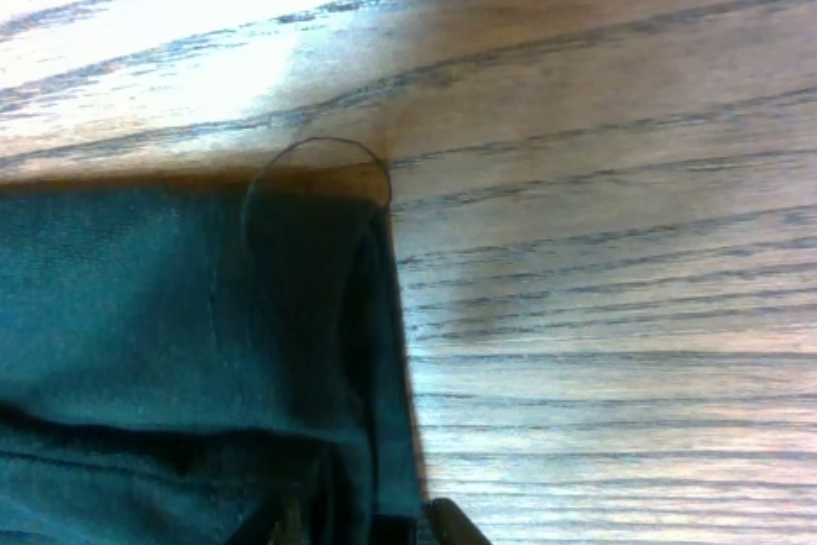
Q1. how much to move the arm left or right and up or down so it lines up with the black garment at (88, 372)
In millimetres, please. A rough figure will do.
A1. 54 mm to the left and 12 mm up in the end effector's frame.

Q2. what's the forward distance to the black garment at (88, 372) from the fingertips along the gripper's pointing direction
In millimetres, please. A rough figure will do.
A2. It's 29 mm.

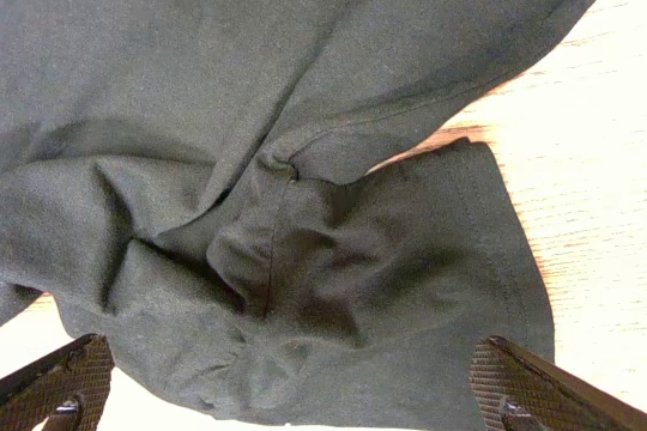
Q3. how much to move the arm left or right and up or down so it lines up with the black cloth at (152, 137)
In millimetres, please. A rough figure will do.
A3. 72 mm to the left and 24 mm up in the end effector's frame.

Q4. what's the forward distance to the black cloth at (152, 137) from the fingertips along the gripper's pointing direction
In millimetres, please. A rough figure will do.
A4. It's 127 mm.

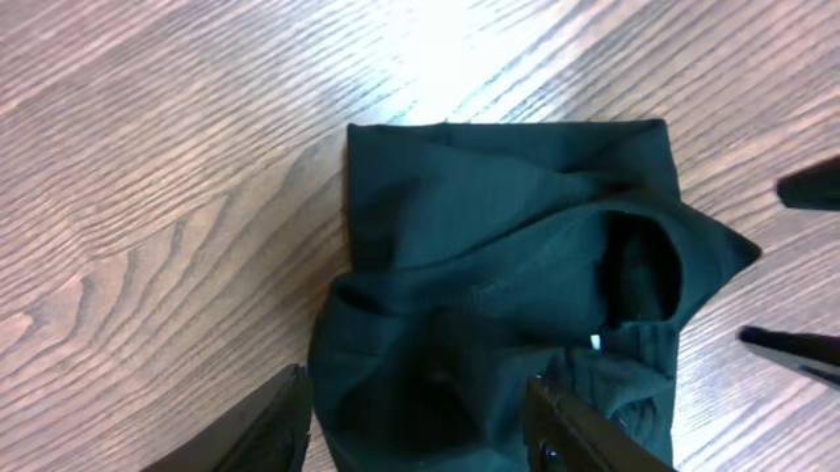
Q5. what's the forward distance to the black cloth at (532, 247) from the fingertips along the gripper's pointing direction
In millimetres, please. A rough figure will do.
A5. It's 103 mm.

